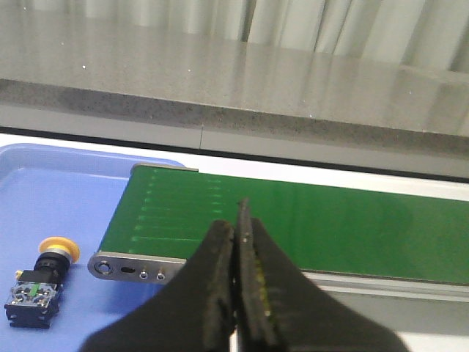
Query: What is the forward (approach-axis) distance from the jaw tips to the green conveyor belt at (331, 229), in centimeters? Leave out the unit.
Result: 22.8
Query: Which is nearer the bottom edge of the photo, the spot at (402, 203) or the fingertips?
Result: the fingertips
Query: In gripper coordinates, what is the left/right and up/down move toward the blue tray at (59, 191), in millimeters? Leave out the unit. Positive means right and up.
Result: (-217, -125)
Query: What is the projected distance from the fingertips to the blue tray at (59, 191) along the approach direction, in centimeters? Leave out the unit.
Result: 32.4
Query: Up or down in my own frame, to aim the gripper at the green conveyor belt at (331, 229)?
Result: down
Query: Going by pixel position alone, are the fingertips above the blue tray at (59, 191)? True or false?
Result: false
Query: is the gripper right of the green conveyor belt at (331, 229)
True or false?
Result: false
